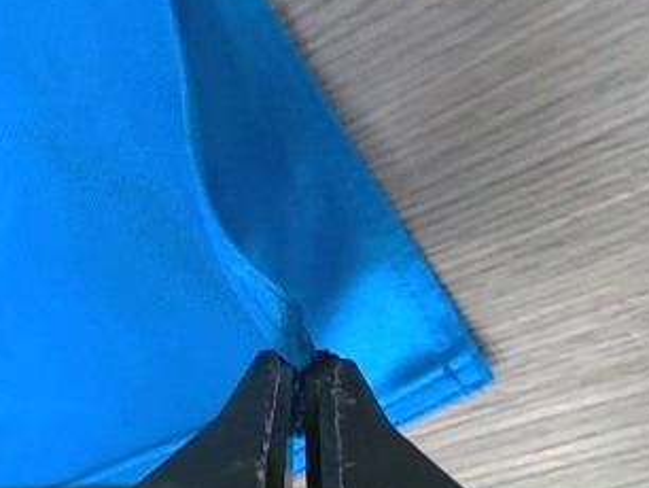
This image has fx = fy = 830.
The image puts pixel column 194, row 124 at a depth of 18.0 centimetres.
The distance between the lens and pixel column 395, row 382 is 19.1 centimetres.
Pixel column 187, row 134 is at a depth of 18.1 centimetres.
